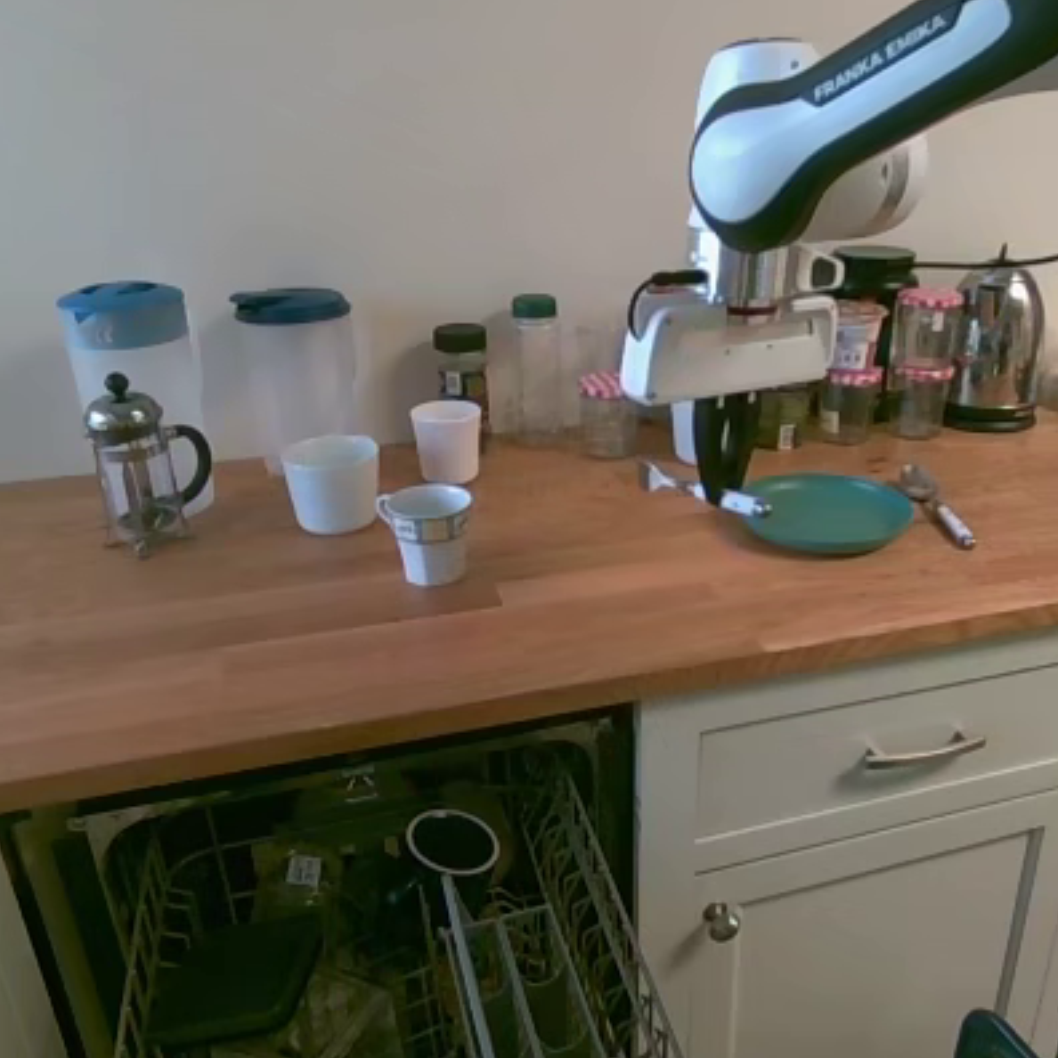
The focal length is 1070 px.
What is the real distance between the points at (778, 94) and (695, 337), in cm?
21.5
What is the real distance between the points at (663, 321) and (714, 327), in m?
0.052
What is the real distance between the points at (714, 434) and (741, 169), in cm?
26.0
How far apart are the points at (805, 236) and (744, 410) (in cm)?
21.3
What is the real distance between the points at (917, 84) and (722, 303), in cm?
26.3
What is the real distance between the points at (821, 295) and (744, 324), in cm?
7.5
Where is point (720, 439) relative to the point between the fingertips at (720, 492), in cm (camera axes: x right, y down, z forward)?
-0.4, -4.2, -3.7
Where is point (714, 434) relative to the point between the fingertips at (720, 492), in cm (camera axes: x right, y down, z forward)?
-0.9, -4.6, -4.2
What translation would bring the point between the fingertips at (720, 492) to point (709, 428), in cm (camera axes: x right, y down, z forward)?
-1.3, -5.1, -4.2
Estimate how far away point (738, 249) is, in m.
0.693
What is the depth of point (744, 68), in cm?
75.1
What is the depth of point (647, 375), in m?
0.808
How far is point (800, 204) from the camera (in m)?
0.653
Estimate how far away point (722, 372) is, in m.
0.848
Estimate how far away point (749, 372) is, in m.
0.863
